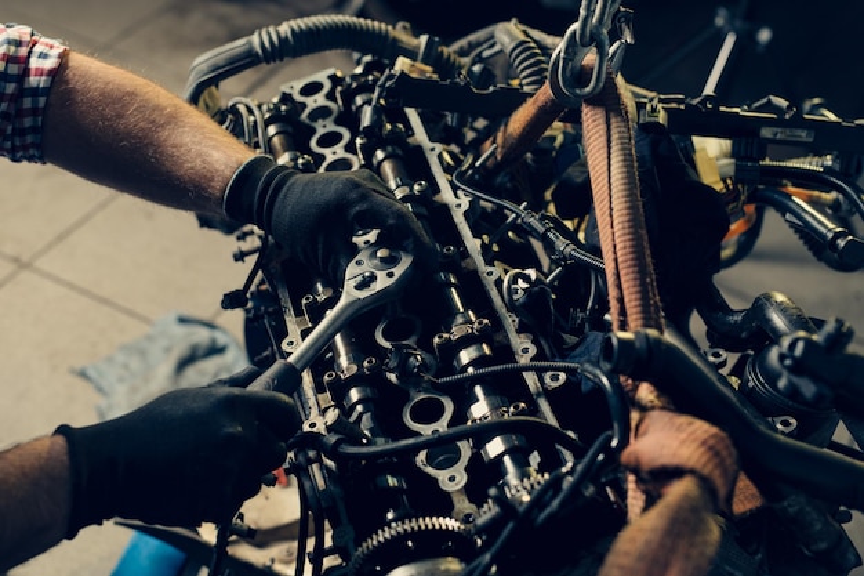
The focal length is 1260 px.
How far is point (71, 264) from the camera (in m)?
1.88
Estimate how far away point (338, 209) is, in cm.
109.0
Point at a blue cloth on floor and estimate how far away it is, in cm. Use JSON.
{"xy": [163, 362], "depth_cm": 168.5}
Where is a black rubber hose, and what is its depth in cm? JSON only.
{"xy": [311, 44], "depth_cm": 126.6}
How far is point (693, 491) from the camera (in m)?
0.82
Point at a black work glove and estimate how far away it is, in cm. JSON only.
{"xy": [180, 456], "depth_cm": 97.1}
